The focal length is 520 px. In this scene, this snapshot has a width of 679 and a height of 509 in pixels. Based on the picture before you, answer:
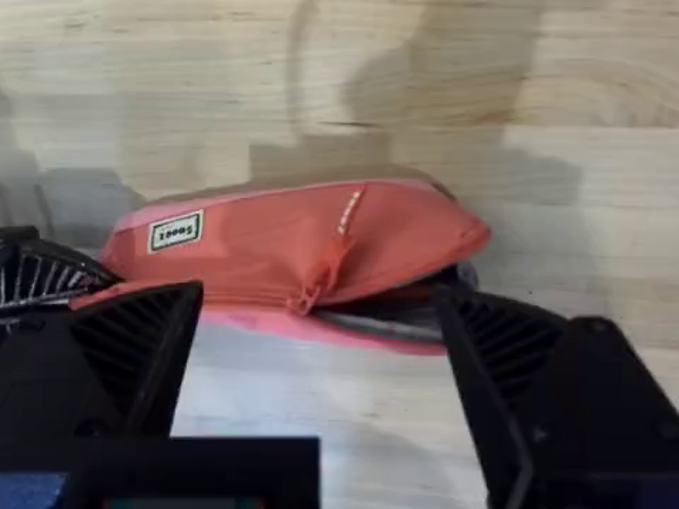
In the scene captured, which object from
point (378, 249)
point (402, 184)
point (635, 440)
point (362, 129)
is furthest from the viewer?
point (362, 129)

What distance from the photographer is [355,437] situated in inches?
15.52

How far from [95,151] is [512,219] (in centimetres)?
26.7

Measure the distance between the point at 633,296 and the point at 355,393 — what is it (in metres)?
0.190

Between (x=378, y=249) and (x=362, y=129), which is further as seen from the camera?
(x=362, y=129)

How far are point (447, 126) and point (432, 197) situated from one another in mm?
52

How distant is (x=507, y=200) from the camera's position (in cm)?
30.9

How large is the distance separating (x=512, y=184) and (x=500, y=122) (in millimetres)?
37

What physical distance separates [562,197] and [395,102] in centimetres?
11.1

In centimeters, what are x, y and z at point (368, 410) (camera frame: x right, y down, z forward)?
(2.1, 11.5, 38.3)

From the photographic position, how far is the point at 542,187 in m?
0.304

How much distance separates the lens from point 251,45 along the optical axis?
293mm

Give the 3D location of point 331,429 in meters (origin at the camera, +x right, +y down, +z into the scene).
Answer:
(-0.006, 0.132, 0.394)

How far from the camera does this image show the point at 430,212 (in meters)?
0.257

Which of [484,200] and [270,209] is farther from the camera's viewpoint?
[484,200]

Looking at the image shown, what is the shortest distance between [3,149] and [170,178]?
120mm

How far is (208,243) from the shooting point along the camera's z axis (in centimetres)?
28.5

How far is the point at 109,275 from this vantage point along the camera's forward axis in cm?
28.5

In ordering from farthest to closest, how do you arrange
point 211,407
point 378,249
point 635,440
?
point 211,407, point 378,249, point 635,440

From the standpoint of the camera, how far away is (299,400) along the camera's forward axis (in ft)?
1.273

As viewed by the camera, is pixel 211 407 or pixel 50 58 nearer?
pixel 50 58

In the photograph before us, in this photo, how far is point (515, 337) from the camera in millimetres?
149

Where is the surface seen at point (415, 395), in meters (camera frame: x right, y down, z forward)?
(0.053, 0.100, 0.372)
